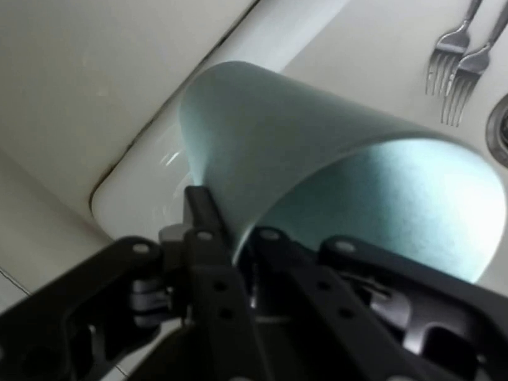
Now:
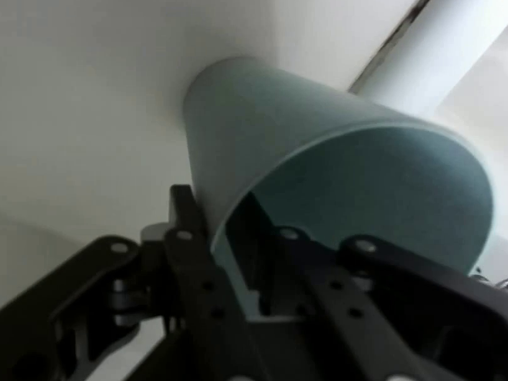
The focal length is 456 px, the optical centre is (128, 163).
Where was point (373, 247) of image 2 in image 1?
on the gripper
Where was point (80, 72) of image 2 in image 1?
[11, 33]
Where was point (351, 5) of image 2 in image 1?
[178, 27]
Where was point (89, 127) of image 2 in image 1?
[13, 70]
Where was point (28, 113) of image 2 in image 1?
out of view
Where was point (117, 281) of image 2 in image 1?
on the gripper
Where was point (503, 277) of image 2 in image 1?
hidden
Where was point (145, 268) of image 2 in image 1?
on the gripper
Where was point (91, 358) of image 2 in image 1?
on the gripper
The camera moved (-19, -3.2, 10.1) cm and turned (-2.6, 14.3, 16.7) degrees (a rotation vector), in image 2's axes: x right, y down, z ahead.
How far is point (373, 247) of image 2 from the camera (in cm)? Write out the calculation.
In image 1: it moves with the camera, so can't triangulate
Depth by eye ≈ 11.9 cm
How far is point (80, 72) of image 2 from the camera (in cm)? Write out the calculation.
In image 1: (11, 33)
Lens distortion: small
With the camera's turn undone = (11, 33) rotated by (2.6, -14.3, -16.7) degrees = (-164, 56)
Parallax in x = -164 - 80 = -244 px
Pixels from centre = -164 - 128 = -292 px
Depth = (focal length * move right - pixels from centre * move ahead) / parallax = (456 * (-19) - (-292) * 10.1) / (-244) = (-8664 - (-2949.2)) / (-244) = -5714.8 / (-244) = 23.4 cm
